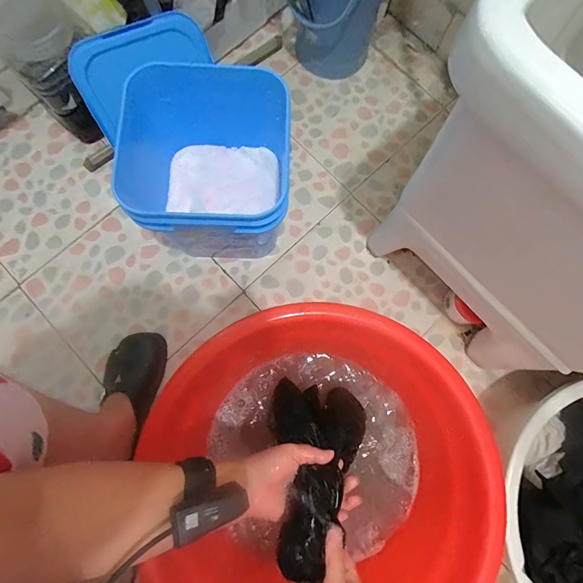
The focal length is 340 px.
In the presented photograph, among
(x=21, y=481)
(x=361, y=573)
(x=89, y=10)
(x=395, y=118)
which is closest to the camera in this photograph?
(x=21, y=481)

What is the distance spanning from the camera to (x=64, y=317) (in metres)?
0.66

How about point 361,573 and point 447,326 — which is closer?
point 361,573

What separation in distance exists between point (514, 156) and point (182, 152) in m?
0.56

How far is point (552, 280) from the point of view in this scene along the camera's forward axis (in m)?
0.50

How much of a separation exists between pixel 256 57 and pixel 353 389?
2.473ft

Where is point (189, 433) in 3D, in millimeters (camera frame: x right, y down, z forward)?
(-152, 210, 507)

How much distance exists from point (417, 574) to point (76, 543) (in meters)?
0.46

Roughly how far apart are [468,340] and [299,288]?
1.121ft

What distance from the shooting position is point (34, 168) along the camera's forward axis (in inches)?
29.83

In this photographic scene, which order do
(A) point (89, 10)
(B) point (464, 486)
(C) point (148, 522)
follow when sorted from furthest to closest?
(A) point (89, 10) > (B) point (464, 486) > (C) point (148, 522)

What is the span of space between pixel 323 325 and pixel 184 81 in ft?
1.48

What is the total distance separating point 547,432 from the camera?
0.58 m

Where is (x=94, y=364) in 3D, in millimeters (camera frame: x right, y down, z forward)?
(-364, 136, 634)

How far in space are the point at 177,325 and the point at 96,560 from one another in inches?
15.86

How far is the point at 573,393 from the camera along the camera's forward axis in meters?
0.49

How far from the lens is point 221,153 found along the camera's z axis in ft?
2.20

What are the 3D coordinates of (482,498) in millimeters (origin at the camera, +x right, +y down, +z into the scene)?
(263, 285, 471)

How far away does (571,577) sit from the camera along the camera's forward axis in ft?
1.41

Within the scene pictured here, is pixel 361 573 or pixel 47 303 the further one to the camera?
pixel 47 303

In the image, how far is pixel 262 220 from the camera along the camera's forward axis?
473mm

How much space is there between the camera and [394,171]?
0.74 metres

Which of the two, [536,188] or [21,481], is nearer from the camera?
[21,481]
